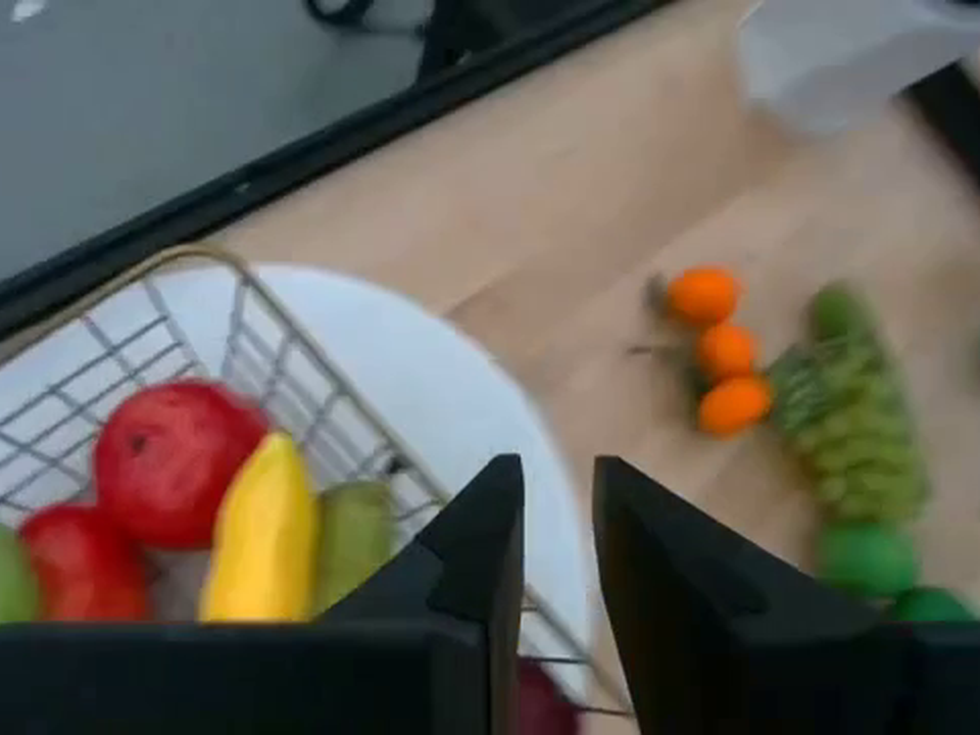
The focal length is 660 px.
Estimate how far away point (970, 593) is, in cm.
47.2
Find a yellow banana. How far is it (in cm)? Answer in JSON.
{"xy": [268, 521], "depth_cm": 24.1}
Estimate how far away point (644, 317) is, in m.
0.45
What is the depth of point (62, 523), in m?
0.28
